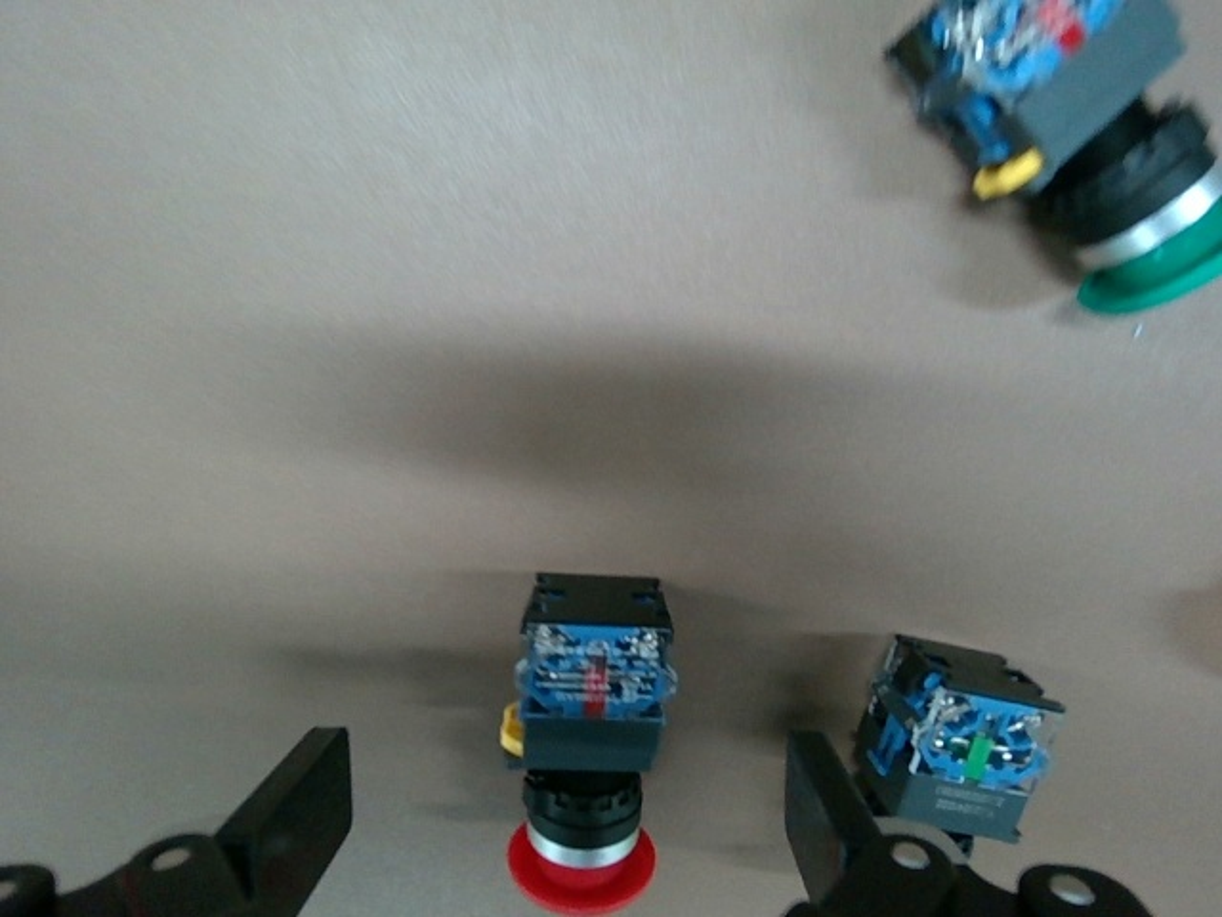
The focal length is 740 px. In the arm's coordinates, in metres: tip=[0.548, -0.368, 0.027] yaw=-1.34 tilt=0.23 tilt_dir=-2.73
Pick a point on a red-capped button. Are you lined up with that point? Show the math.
Red-capped button: pixel (589, 726)
Where the gripper would land: (571, 720)
Gap right in the picture ≈ 0.004 m
Gap up in the picture ≈ -0.003 m
Picture right, in the arm's axes = (cos(yaw), sin(yaw)) = (cos(-1.34), sin(-1.34)) = (0.229, -0.973)
Picture up, in the arm's axes = (-sin(yaw), cos(yaw)) = (0.973, 0.229)
Move = gap right * picture right + gap up * picture up = 0.004 * (0.229, -0.973) + (-0.003) * (0.973, 0.229) = (-0.002, -0.005) m
Goal = tip + move = (0.548, -0.368) + (-0.002, -0.005) = (0.546, -0.373) m
Distance to move = sqrt((-0.002)^2 + (-0.005)^2) = 0.005 m
Lined up (within 0.02 m)? 0.005 < 0.02, so yes
